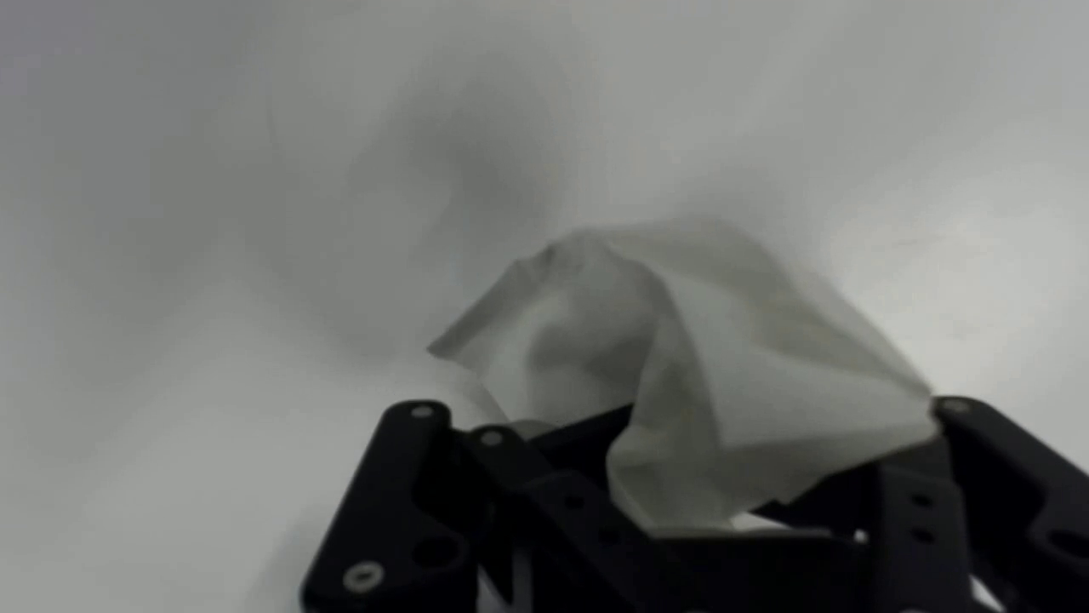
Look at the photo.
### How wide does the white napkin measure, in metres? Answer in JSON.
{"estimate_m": 0.082}

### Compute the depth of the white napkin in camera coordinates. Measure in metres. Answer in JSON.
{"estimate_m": 0.145}

